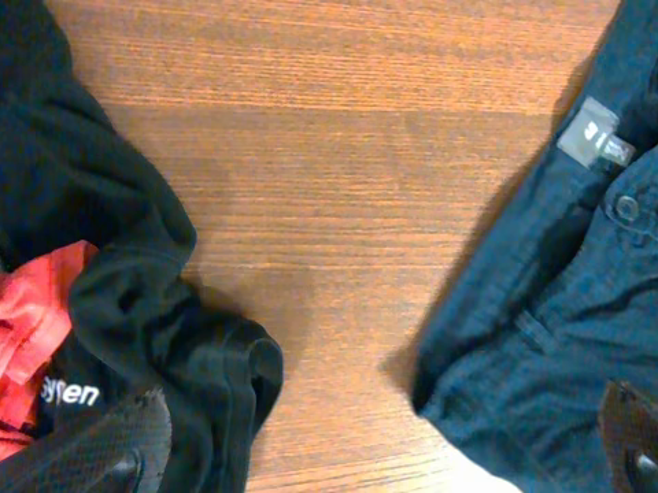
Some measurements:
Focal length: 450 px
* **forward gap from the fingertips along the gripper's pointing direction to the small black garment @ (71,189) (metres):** 0.161
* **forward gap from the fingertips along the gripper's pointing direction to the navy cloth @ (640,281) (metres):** 0.208
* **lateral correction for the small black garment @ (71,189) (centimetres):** left: 17.4
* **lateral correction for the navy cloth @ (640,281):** right
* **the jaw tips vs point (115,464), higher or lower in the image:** higher
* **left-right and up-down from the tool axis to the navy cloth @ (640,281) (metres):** right: 0.184, down: 0.092
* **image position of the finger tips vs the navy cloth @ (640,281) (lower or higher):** lower
